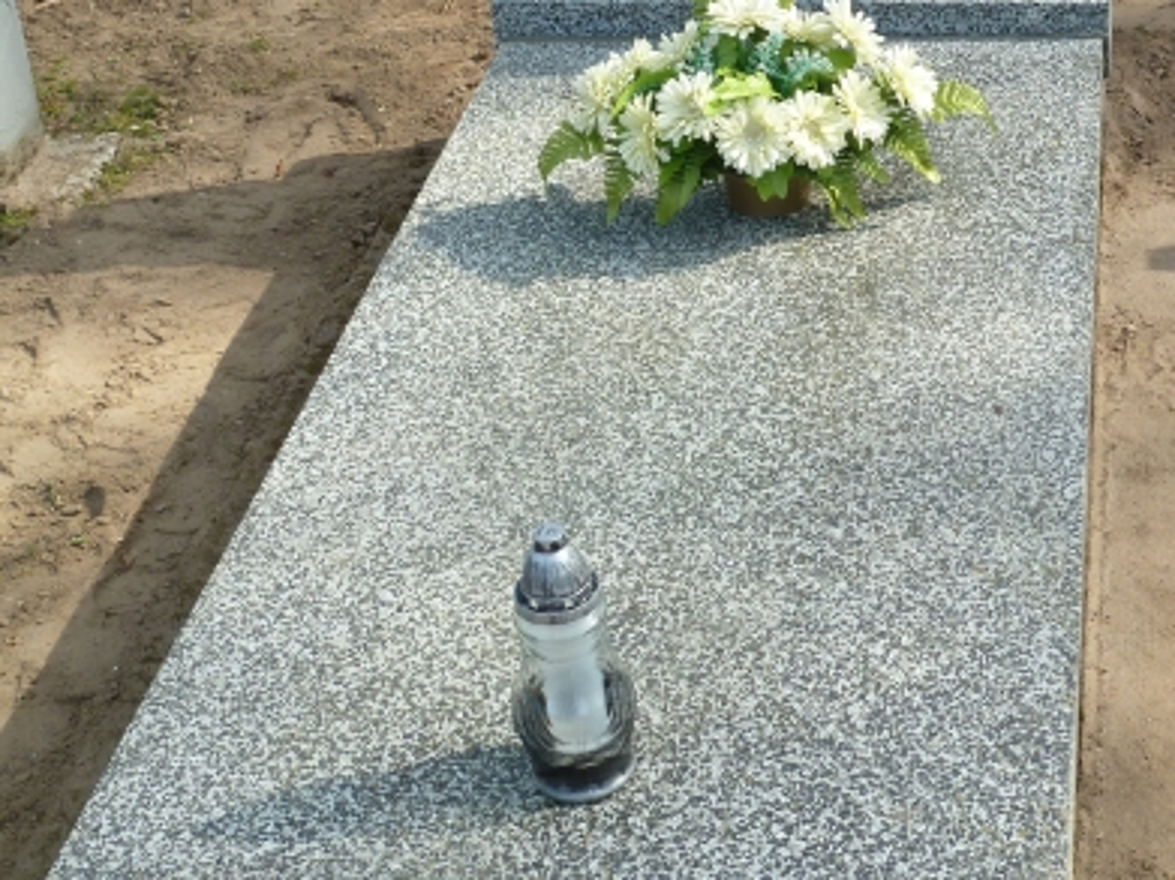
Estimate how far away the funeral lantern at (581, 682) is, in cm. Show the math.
Edge pixels: (565, 529), (565, 803)
Physical size ≈ 24.2 cm
Apparent size = 803 - 529 = 274 px
Focal length ≈ 2440 px
Distance = focal length · physical size / apparent size = 2440 · 24.2 / 274 = 215.5 cm
